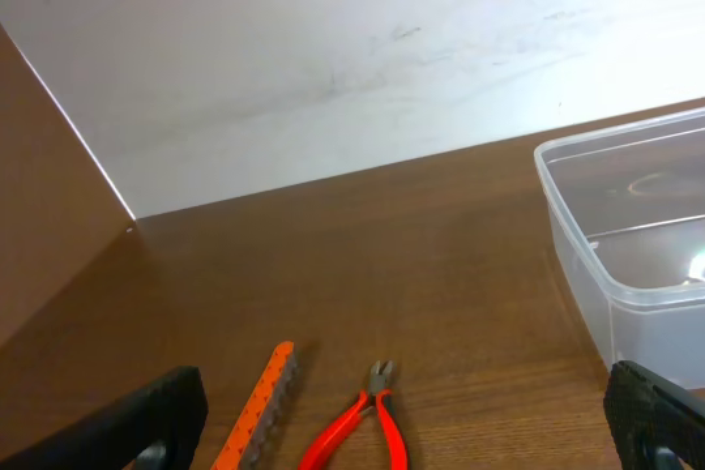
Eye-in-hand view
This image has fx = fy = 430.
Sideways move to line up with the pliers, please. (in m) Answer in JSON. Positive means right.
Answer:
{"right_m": -0.023}
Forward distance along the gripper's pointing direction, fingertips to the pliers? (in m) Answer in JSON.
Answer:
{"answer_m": 0.150}
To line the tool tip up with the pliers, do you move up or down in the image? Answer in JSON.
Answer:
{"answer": "down"}
